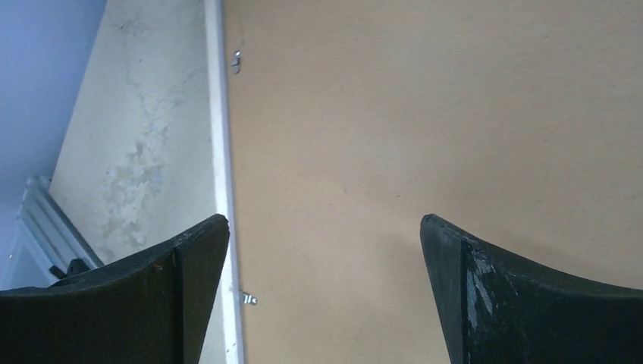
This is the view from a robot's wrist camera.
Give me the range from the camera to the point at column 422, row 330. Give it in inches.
9.2 inches

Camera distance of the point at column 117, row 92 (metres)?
0.431 metres

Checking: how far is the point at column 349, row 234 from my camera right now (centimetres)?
26.3 centimetres

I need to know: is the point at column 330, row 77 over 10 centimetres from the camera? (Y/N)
Y

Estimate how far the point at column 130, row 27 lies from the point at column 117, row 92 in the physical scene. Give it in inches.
3.4 inches

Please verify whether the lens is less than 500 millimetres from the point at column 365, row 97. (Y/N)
Y

